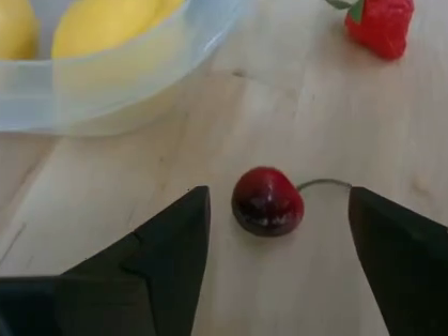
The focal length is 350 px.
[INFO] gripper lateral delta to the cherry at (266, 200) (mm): left: 7
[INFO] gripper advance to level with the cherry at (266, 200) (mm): 6
